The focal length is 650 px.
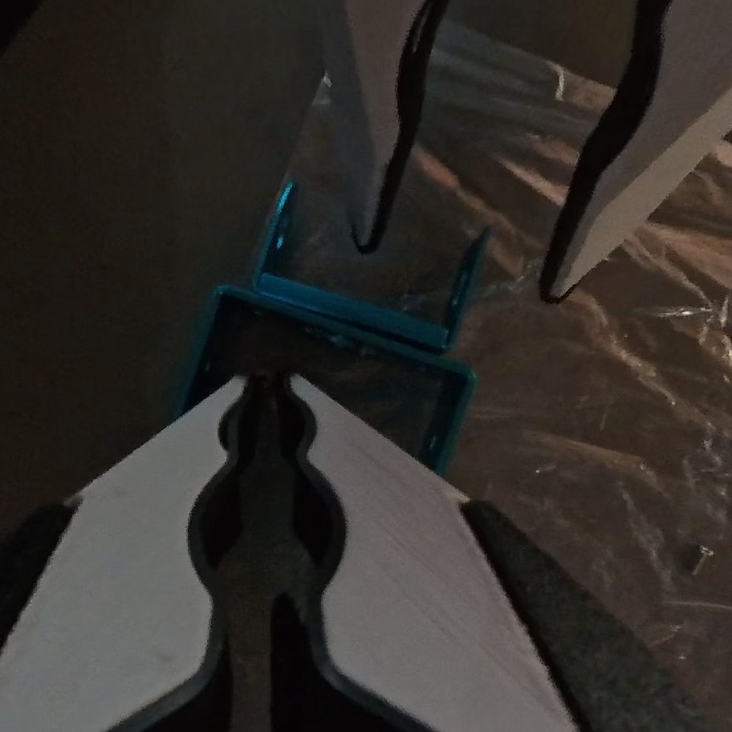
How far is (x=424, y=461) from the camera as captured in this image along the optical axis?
155mm

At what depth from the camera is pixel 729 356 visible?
168mm

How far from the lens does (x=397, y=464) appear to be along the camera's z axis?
0.342ft

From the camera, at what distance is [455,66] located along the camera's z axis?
0.166 meters

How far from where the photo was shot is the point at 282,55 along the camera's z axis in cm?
16.2

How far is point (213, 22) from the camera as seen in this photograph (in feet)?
0.527
